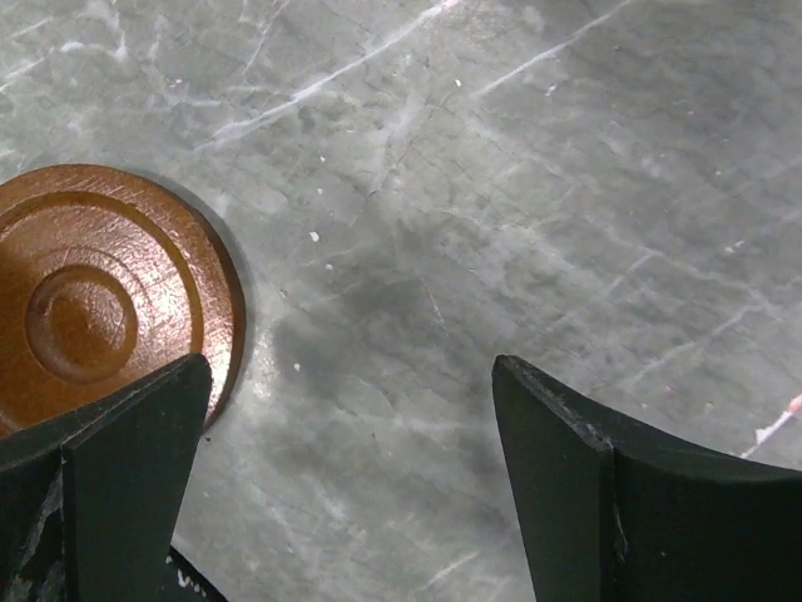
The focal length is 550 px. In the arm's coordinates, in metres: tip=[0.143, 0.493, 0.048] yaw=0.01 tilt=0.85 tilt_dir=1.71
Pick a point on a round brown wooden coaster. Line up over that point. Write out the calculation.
Round brown wooden coaster: at (85, 281)
Spot straight below the gripper: (369, 350)
Error right in the picture ≈ -0.097 m
Error up in the picture ≈ 0.024 m
Picture right, in the arm's axes = (cos(yaw), sin(yaw)) = (cos(0.01), sin(0.01)) = (1.000, 0.010)
Picture up, in the arm's axes = (-sin(yaw), cos(yaw)) = (-0.010, 1.000)
Move = error right × picture right + error up × picture up = -0.097 × (1.000, 0.010) + 0.024 × (-0.010, 1.000) = (-0.097, 0.023) m
Target = tip + move = (0.143, 0.493) + (-0.097, 0.023) = (0.046, 0.516) m
Distance to move = √((-0.097)² + 0.023²) = 0.100 m
Lined up to begin with (within 0.02 m)? 0.100 ≥ 0.02, so no
